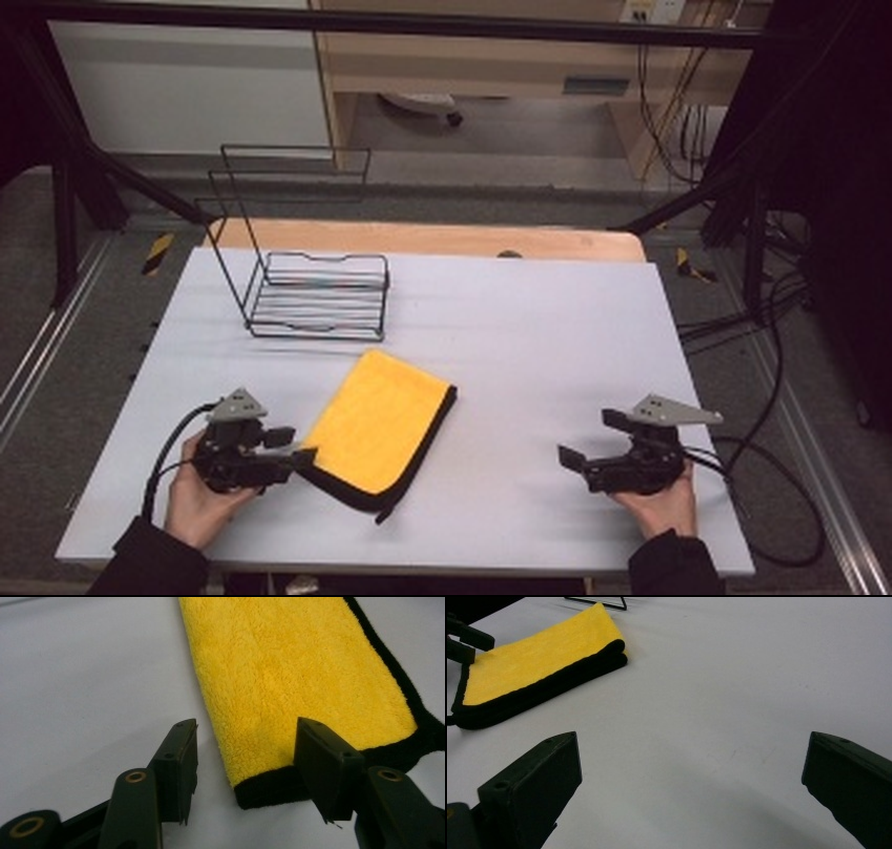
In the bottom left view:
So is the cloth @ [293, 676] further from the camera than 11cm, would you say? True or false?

true

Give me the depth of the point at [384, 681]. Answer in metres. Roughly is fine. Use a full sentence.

Relative to the camera, the point at [384, 681] sits at a depth of 0.18m.

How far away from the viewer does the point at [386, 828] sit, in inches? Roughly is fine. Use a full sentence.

From where the picture was taken, the point at [386, 828] is about 2in away.

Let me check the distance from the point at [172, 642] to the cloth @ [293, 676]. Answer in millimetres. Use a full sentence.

The distance separating the point at [172, 642] and the cloth @ [293, 676] is roughly 86mm.

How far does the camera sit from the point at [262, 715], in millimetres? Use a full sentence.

From the lens, the point at [262, 715] is about 136mm away.

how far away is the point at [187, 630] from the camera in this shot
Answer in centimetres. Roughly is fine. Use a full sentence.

The z-distance from the camera to the point at [187, 630] is 16cm.

